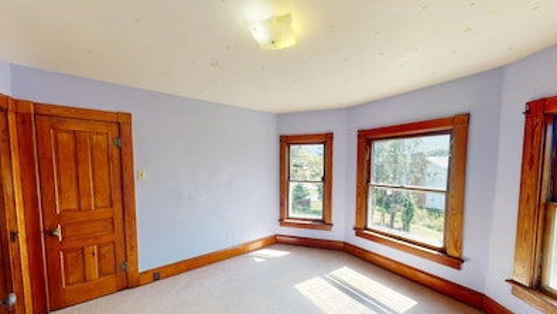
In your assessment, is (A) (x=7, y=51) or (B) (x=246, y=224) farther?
(B) (x=246, y=224)

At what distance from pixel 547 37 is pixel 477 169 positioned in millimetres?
1141

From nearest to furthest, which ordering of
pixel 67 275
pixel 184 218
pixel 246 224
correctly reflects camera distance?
pixel 67 275
pixel 184 218
pixel 246 224

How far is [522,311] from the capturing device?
77.4 inches

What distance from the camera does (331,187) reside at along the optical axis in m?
3.93

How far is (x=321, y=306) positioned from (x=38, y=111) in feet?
10.3

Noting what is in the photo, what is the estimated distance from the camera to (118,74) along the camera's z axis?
8.24 feet

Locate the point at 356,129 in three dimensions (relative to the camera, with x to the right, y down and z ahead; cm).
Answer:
(111, -35, 373)

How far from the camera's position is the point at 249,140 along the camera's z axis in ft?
12.9

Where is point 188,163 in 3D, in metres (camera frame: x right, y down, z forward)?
(-1.13, 0.11, 3.30)

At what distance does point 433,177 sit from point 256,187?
2.38m

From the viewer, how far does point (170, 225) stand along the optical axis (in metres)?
3.10

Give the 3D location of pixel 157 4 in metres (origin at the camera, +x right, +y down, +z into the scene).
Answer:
(-0.64, -0.79, 1.46)

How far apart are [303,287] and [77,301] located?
89.3 inches

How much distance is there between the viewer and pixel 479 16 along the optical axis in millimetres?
1545

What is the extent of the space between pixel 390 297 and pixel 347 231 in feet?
4.40

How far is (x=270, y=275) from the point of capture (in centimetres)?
309

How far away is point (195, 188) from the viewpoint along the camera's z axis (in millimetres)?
3348

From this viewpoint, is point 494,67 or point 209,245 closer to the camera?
point 494,67

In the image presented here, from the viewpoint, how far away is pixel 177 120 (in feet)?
10.5

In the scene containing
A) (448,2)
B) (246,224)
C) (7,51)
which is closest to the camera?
(448,2)

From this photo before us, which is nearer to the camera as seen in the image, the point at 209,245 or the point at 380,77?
the point at 380,77

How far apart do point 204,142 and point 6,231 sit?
2001 millimetres
